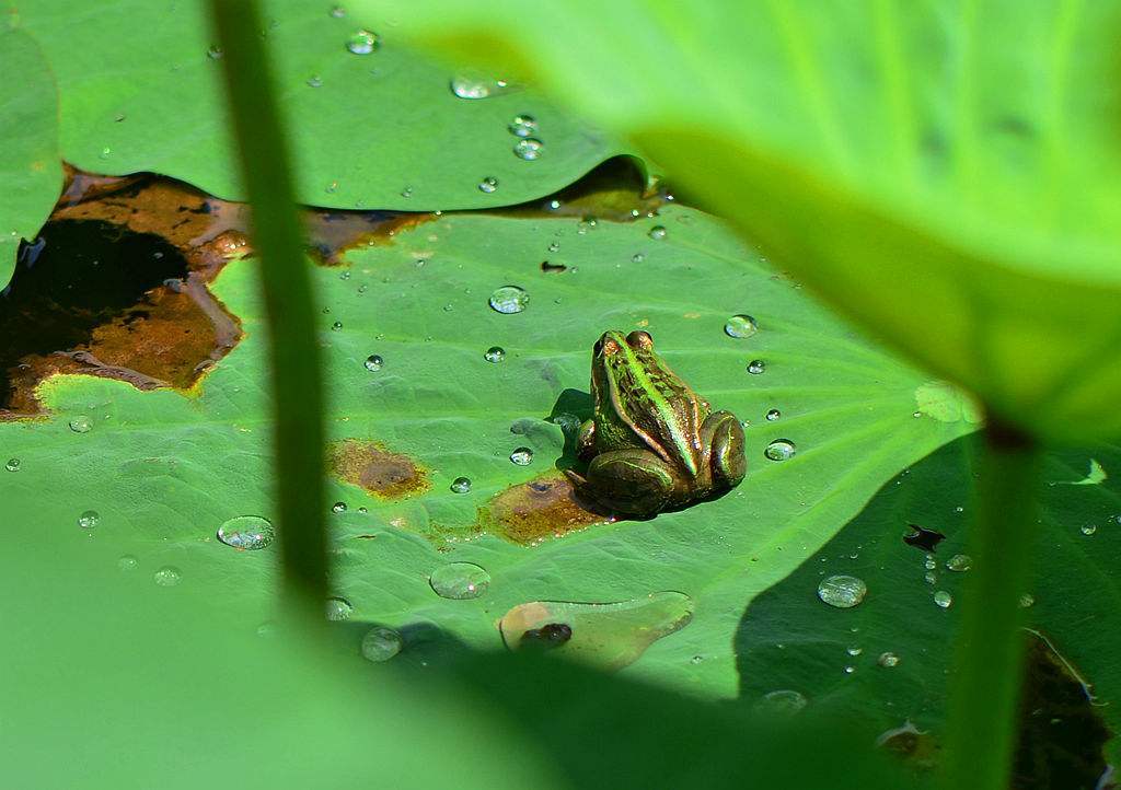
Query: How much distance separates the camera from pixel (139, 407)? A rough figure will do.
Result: 42 centimeters
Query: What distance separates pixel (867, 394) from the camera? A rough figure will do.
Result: 41 centimeters
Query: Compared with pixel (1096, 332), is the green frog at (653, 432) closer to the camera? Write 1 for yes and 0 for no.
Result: 0
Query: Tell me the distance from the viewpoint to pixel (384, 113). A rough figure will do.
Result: 49 centimeters
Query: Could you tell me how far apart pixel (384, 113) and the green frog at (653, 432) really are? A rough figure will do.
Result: 13 centimeters
